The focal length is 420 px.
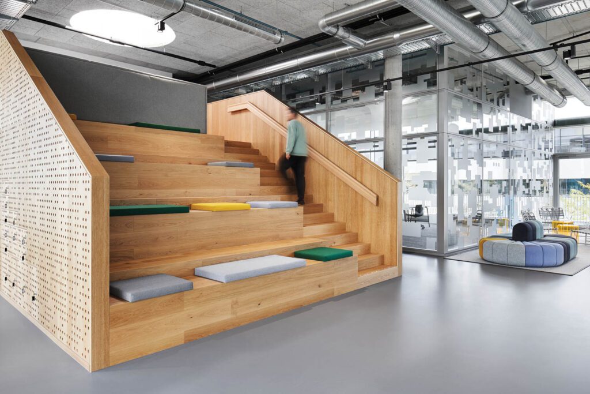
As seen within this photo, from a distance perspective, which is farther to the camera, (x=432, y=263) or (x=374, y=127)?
(x=374, y=127)

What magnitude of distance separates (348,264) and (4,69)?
4.05m

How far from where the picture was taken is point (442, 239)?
740cm

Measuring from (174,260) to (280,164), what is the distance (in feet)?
10.2

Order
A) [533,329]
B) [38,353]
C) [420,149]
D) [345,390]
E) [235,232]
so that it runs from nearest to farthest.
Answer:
[345,390], [38,353], [533,329], [235,232], [420,149]

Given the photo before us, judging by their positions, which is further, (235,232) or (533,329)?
(235,232)

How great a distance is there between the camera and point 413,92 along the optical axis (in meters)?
7.79

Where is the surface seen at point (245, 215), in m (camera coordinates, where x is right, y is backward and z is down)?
(-0.54, -4.62, 0.20)

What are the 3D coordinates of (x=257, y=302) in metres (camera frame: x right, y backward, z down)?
(-0.34, -3.75, 0.94)

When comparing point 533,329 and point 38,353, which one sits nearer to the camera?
point 38,353

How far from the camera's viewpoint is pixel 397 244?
5.59 m

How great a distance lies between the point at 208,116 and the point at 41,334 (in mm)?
5717

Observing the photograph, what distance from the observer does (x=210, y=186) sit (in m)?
5.28

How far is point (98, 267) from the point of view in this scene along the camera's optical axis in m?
2.75

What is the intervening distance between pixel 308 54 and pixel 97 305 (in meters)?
6.50

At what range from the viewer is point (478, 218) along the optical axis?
27.5ft

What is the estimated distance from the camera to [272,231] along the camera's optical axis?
493cm

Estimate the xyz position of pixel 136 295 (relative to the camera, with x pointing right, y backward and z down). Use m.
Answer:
(-1.10, -2.91, 0.68)

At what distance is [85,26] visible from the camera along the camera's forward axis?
6.01 m

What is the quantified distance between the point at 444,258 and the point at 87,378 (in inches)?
231

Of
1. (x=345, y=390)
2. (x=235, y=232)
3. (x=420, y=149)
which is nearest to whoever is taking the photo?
(x=345, y=390)

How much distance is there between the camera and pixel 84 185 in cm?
280

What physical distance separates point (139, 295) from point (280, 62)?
6.65 m
